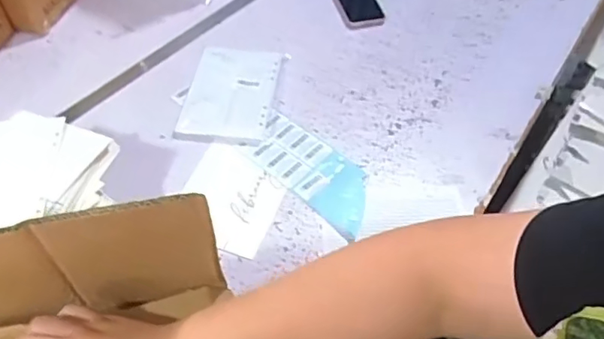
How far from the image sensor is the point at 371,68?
101.7 cm

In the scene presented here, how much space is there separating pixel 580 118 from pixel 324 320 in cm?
86.3

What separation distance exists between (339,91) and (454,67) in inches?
8.89

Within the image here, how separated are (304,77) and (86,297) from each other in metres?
0.642

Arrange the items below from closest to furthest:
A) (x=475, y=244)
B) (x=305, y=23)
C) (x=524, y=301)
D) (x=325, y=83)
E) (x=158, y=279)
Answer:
(x=524, y=301), (x=475, y=244), (x=158, y=279), (x=325, y=83), (x=305, y=23)

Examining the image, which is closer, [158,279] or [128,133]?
[158,279]

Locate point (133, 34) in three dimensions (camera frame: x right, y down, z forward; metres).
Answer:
(-0.344, -0.277, 1.138)

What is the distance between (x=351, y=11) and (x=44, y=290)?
2.843 feet

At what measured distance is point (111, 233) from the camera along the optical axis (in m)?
0.404

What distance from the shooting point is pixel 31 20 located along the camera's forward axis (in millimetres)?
1084

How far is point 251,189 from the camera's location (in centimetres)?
86.4

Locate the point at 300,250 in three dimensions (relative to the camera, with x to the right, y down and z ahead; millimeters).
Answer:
(-3, 115, 788)

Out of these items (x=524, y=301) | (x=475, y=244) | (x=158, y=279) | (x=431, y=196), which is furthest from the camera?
(x=431, y=196)

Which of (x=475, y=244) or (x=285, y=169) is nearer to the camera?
(x=475, y=244)

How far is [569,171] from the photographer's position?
3.369ft

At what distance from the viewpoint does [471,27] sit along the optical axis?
1.090 meters

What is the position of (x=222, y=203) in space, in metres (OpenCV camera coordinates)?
(-0.121, 0.052, 0.854)

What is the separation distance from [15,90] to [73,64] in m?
0.116

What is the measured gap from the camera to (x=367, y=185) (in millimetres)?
858

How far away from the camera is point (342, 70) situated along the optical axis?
1026mm

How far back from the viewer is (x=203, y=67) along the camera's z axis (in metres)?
1.026

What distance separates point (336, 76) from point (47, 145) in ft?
1.658

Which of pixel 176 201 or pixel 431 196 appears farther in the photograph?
pixel 431 196
